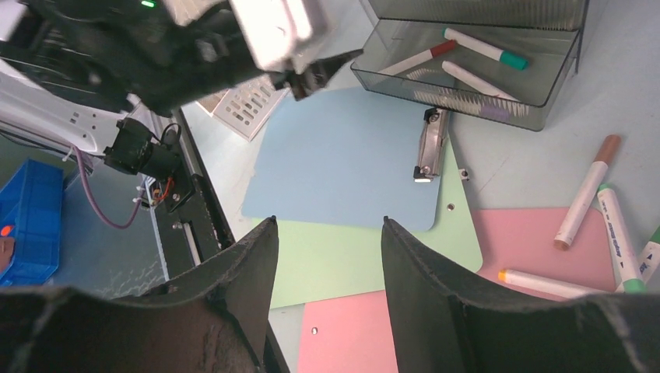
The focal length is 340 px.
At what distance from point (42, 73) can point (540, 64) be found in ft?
1.547

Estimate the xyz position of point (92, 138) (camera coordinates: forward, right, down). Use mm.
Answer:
(514, -372, -74)

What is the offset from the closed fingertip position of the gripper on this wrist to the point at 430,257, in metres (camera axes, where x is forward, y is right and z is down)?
(-0.051, 0.030, 0.004)

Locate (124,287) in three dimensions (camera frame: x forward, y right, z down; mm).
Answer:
(618, -388, 188)

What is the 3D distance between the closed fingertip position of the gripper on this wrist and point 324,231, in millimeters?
294

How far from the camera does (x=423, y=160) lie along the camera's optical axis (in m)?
0.395

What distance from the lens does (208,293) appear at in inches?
2.80

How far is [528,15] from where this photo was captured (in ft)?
1.084

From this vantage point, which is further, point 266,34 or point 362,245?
point 362,245

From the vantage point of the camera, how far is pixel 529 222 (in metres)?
0.331

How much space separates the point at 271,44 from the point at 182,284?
0.166 meters

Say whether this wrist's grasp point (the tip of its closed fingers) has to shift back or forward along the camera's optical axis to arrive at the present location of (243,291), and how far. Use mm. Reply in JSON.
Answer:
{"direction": "back", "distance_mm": 59}

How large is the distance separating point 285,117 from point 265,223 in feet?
1.482

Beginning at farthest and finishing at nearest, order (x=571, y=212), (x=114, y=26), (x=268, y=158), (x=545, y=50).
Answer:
(x=268, y=158) > (x=545, y=50) > (x=571, y=212) > (x=114, y=26)

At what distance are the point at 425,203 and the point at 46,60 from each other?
1.183ft

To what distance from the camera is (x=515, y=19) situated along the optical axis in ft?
1.123

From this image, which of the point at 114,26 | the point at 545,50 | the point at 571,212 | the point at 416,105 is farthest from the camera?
the point at 416,105

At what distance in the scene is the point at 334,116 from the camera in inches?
19.98

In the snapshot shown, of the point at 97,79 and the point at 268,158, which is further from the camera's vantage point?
the point at 268,158

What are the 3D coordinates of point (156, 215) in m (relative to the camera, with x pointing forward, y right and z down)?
(0.645, -0.340, 0.056)

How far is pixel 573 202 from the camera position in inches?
12.31

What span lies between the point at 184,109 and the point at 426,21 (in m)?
0.556

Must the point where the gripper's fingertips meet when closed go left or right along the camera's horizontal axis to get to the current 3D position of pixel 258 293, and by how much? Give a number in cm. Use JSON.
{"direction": "left", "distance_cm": 2.2}

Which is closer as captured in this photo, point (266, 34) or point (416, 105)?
point (266, 34)

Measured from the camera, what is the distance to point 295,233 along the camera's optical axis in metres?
0.465

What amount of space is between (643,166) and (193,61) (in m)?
0.399

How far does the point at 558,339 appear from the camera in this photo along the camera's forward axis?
3.9 centimetres
